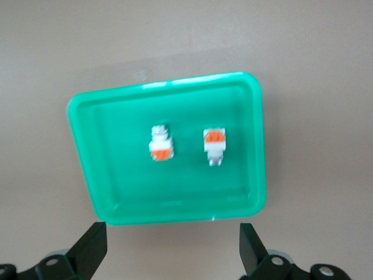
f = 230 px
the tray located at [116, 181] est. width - 33.1 centimeters
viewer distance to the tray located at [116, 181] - 45.5 centimeters
